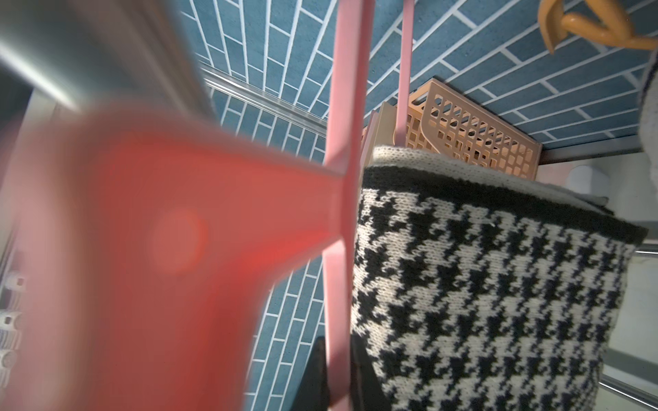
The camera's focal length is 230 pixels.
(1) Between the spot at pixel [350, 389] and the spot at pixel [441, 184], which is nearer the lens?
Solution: the spot at pixel [350, 389]
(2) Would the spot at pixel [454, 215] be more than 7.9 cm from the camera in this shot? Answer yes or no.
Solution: yes
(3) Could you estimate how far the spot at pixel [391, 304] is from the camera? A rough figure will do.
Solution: ~16 cm
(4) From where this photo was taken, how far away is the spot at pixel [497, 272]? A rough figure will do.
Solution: ~18 cm
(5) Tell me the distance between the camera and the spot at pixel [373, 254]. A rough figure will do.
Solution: ~16 cm
